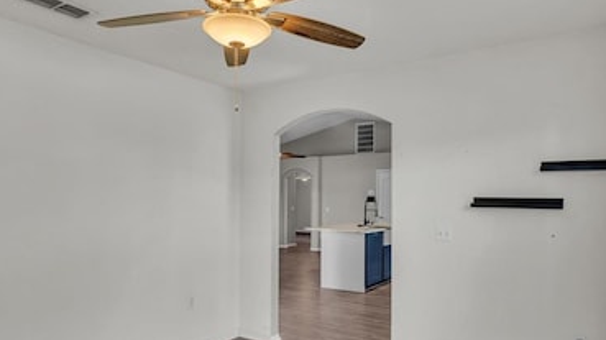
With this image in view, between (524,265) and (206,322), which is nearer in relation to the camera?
(524,265)

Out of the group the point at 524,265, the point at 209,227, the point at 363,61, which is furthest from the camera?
the point at 209,227

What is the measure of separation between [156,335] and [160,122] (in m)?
1.87

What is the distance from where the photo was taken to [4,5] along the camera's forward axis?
2754 millimetres

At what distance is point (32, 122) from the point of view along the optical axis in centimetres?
304

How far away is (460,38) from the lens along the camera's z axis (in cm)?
322

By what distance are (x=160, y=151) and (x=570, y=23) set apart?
10.8 ft

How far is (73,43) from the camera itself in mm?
3306

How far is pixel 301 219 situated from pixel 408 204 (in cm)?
1012

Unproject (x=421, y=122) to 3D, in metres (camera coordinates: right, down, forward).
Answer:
(0.98, -0.38, 3.66)

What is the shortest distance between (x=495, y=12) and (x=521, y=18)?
23cm

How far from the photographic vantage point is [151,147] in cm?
384

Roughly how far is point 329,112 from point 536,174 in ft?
6.18

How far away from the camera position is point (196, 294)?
4188 mm

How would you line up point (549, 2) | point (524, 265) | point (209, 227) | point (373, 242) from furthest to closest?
point (373, 242) → point (209, 227) → point (524, 265) → point (549, 2)

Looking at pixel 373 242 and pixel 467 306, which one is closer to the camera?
pixel 467 306

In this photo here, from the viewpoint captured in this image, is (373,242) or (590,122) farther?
(373,242)

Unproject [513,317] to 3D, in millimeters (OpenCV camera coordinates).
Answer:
(1559, 1101, 3168)

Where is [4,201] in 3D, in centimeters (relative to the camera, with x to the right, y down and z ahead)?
(-193, 21, 287)

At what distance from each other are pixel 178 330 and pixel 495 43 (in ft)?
11.8

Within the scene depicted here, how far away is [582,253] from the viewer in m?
2.97

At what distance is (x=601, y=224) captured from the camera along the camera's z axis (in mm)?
2918

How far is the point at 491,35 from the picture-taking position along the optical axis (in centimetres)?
316
